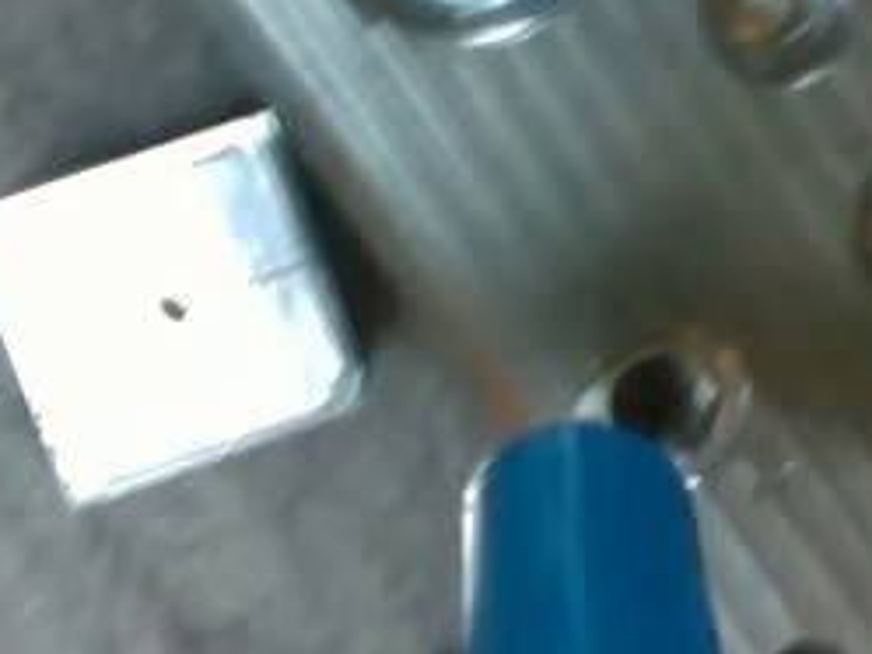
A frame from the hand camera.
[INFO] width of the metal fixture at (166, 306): 1.6 inches.
